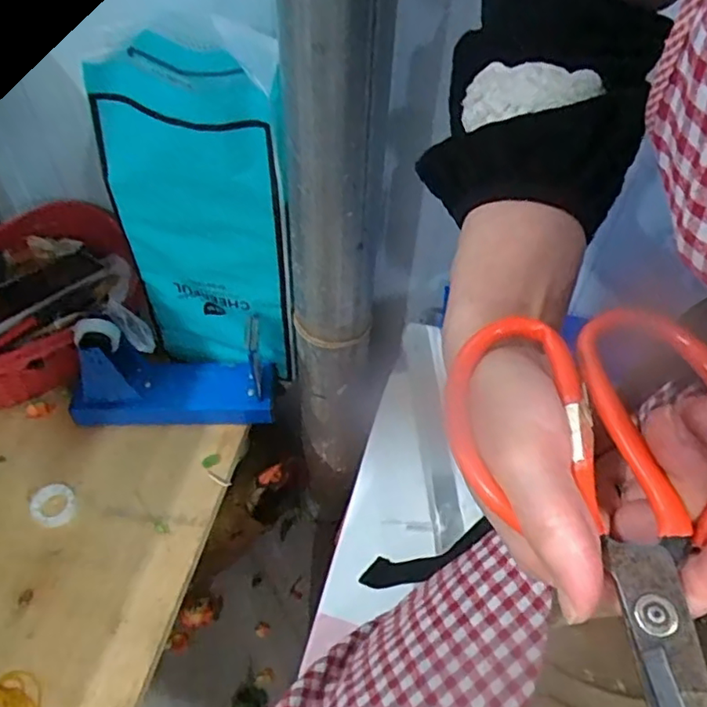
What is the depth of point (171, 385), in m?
0.564
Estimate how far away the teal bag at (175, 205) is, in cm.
53.8
